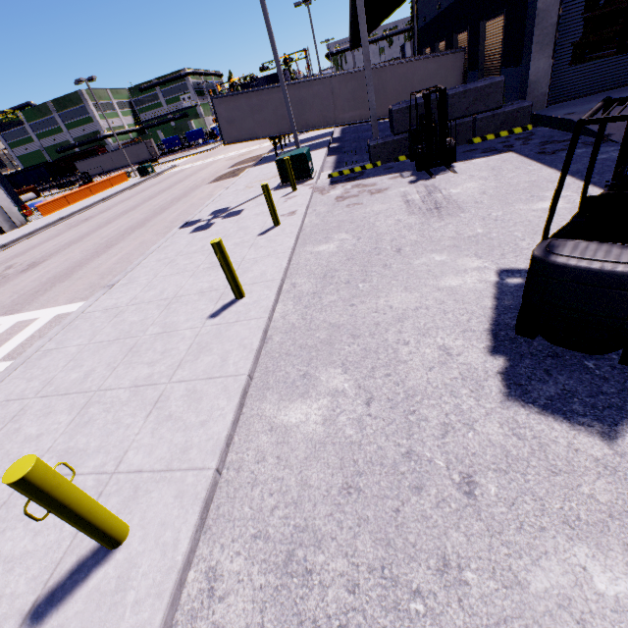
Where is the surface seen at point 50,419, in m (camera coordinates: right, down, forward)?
(-3.78, 1.51, 4.50)

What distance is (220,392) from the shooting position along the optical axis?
411cm

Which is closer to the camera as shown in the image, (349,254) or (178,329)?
(178,329)

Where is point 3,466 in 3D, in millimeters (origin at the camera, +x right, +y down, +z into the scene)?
(-3927, 1930, 3971)

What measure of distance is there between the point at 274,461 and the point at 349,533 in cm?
102

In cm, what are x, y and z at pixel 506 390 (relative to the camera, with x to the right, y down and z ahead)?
(202, 80, 329)

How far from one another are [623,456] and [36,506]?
5617mm

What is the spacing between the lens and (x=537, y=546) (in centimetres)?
224

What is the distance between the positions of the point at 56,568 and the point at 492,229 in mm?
7786

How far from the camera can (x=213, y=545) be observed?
277cm

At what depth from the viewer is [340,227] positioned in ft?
27.2

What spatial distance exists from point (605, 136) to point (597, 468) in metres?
10.4

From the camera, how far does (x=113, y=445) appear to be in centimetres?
380

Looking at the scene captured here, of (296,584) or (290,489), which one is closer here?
(296,584)

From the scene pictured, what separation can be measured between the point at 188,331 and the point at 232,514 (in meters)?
3.39

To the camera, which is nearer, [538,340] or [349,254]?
[538,340]

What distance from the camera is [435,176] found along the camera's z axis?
988 centimetres

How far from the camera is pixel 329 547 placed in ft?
8.34

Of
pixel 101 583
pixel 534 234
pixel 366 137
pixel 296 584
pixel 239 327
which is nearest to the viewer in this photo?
pixel 296 584

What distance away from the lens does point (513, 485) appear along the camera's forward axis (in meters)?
2.58

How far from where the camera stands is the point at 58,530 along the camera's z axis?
308 centimetres

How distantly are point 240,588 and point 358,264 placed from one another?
5220 mm

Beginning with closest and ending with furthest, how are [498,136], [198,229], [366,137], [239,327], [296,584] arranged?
[296,584]
[239,327]
[198,229]
[498,136]
[366,137]
